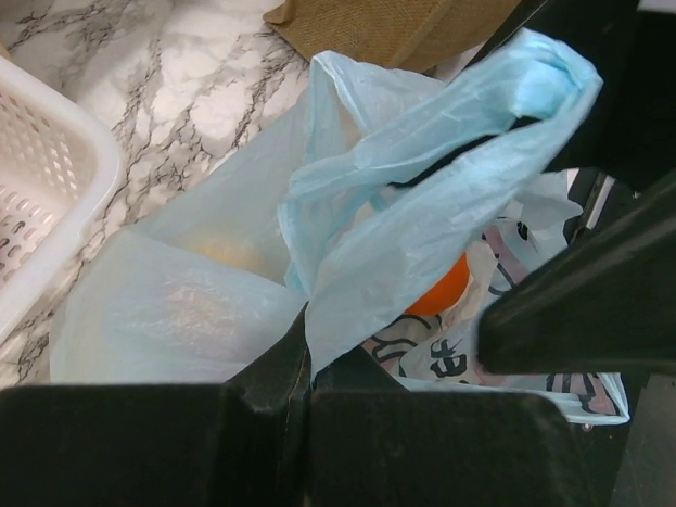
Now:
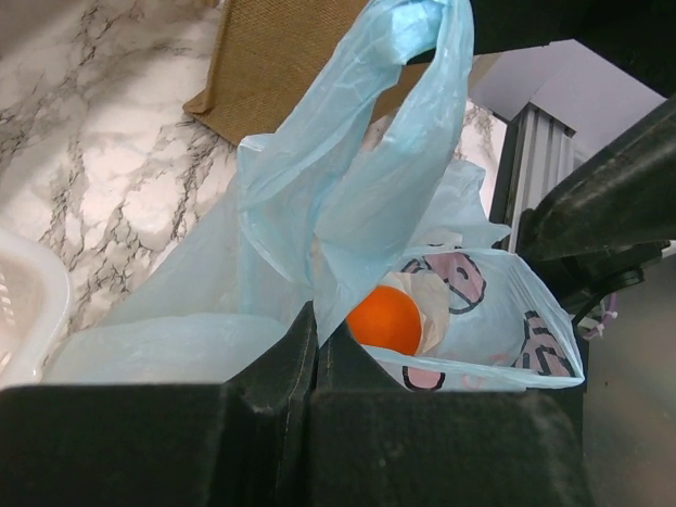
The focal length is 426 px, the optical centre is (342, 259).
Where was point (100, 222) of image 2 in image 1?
[168, 120]
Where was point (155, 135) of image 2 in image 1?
[232, 42]
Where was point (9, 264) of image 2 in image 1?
[72, 136]
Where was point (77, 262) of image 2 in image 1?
[142, 155]
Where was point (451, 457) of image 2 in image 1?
on the gripper
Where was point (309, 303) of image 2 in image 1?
moved
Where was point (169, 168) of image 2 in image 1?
[241, 78]
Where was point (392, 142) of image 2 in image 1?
moved
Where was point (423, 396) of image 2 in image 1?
on the gripper
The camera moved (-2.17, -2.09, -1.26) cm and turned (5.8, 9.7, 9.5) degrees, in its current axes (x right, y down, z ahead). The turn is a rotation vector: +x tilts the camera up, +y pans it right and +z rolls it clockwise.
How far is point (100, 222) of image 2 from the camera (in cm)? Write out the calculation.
Same point in image 1: (168, 120)
Lens distortion: small
Corrected for the turn = (168, 120) rotated by (-5.8, -9.7, -9.5) degrees = (64, 194)
Parallax in x = 64 − 100 = -36 px
Pixels from centre = 64 − 342 = -278 px
Depth = (focal length × move right − pixels from centre × move ahead) ÷ parallax = (426 × (-2.17) − (-278) × (-1.26)) ÷ (-36) = (-924.42 − 350.28) ÷ (-36) = -1274.7 ÷ (-36) = 35.4 cm
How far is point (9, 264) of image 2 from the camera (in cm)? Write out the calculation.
Same point in image 1: (72, 136)
Lens distortion: small
Corrected for the turn = (72, 136) rotated by (-5.8, -9.7, -9.5) degrees = (-51, 225)
Parallax in x = -51 − 9 = -60 px
Pixels from centre = -51 − 342 = -393 px
Depth = (focal length × move right − pixels from centre × move ahead) ÷ parallax = (426 × (-2.17) − (-393) × (-1.26)) ÷ (-60) = (-924.42 − 495.18) ÷ (-60) = -1419.6 ÷ (-60) = 23.7 cm
